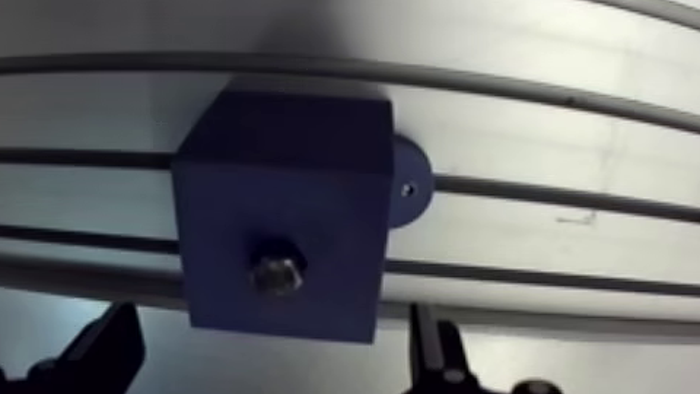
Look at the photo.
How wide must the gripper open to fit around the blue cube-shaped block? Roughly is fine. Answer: 7 cm.
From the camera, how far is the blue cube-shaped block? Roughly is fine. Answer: 18 cm.
